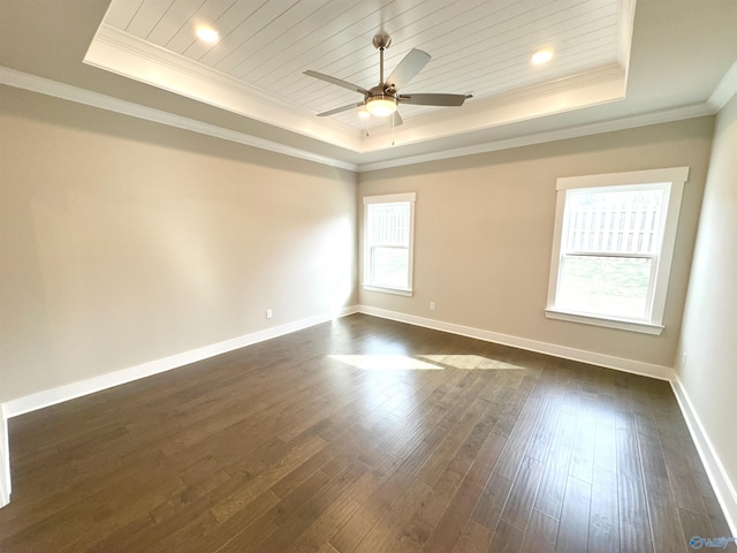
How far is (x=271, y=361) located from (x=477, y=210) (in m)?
3.34

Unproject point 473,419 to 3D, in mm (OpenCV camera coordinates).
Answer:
(853, 1161, 2383)

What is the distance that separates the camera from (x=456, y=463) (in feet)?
6.33

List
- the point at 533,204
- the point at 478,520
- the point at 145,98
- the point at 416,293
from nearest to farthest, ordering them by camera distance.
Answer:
the point at 478,520
the point at 145,98
the point at 533,204
the point at 416,293

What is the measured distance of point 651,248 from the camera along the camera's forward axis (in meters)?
3.05

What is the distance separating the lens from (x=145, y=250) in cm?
299

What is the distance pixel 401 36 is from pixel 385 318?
157 inches

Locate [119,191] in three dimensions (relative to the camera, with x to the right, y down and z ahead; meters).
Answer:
(-2.37, -0.80, 2.79)

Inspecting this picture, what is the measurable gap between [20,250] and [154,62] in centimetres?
186

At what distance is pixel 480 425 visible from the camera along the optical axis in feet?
7.60

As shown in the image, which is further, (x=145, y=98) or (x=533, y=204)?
(x=533, y=204)

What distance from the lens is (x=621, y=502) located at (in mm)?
1647

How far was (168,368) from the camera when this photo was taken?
3227 millimetres

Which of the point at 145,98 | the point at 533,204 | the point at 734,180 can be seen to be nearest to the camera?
the point at 734,180

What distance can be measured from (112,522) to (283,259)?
125 inches

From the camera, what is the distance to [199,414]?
244 cm

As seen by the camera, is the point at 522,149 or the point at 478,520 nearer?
the point at 478,520

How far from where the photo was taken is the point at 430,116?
3670 mm

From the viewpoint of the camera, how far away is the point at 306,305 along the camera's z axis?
4723 millimetres

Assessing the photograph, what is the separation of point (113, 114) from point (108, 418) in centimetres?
266

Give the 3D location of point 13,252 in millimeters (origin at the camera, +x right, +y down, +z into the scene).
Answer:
(-2802, -186, 2320)

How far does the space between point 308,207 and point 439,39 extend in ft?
9.26

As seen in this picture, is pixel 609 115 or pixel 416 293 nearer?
pixel 609 115
